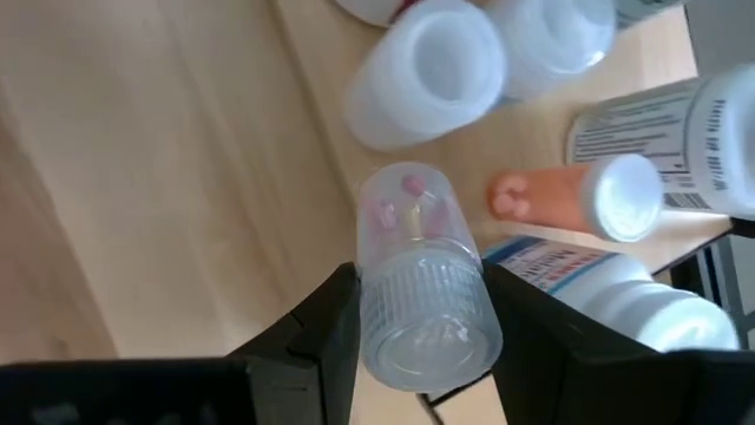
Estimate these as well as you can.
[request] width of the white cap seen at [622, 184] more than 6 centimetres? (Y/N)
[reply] N
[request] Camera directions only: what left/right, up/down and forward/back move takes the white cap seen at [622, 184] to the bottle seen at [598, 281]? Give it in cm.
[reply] left by 0.5 centimetres / down by 2.8 centimetres / forward by 0.3 centimetres
